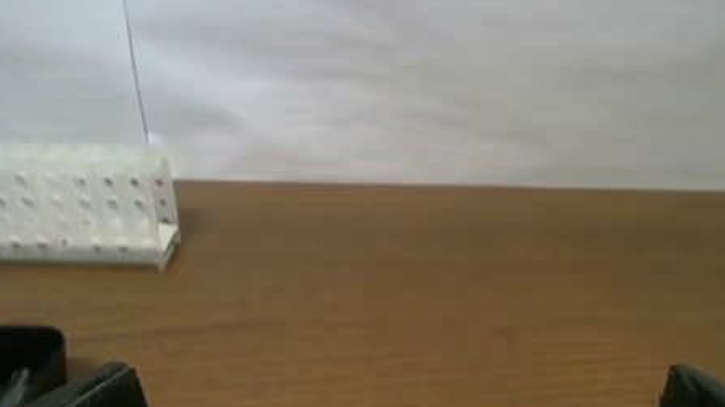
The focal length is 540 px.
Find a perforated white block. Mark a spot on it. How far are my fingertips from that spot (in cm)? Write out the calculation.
Where the fingertips would meet: at (401, 396), depth ≈ 9.9 cm
Perforated white block: at (31, 202), depth ≈ 43.8 cm
Ahead = object depth - fingertip depth = 43.8 - 9.9 = 33.9 cm
Right of the fingertips ≈ -30.5 cm
Down from the fingertips ≈ -5.6 cm
Distance = √(ahead² + right² + down²) = √(33.9² + (-30.5)² + (-5.6)²) = 45.9 cm
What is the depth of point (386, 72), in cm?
59.6
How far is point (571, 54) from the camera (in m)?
0.605
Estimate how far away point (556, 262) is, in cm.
52.8
